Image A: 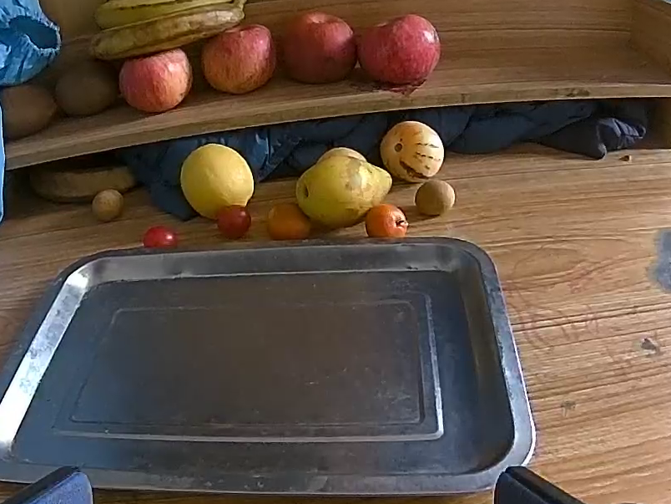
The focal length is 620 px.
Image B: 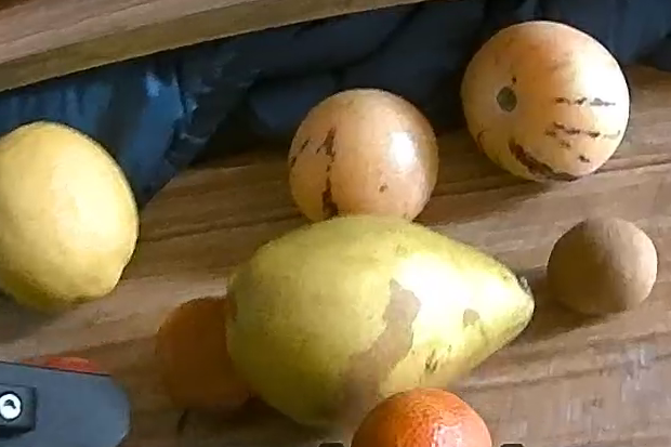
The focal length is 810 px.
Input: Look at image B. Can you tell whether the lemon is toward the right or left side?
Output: Left
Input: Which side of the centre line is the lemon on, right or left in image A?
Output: Left
